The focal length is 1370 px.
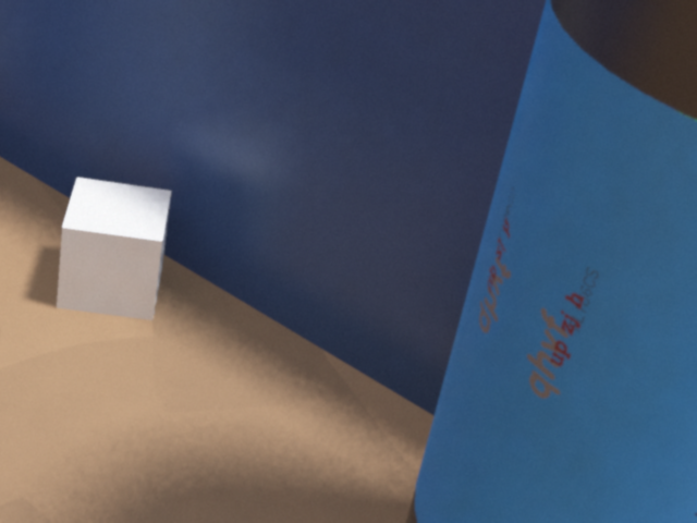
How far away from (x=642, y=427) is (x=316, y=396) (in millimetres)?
164

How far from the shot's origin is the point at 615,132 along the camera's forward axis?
213 millimetres

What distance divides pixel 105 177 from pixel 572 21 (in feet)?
0.782

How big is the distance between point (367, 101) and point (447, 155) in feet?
0.087

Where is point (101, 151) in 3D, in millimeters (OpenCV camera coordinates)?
(-77, -34, 426)

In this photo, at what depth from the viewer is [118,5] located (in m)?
0.399

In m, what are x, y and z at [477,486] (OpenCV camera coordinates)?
(0.024, 0.043, 0.260)

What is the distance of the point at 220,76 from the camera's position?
38.5cm

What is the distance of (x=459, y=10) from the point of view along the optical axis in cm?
33.1

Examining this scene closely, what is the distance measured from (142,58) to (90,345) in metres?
0.086

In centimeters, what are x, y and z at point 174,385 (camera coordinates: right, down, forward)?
(-4.7, 3.4, 37.5)

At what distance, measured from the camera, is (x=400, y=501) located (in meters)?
0.351

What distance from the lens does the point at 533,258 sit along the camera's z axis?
23.5 centimetres

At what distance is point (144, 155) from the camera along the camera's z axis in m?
0.415

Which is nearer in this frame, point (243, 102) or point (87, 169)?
point (243, 102)

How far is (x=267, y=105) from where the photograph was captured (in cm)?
37.8

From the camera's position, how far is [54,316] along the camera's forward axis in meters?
0.391

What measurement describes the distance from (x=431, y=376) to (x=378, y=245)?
0.039m

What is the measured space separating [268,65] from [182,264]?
0.260ft
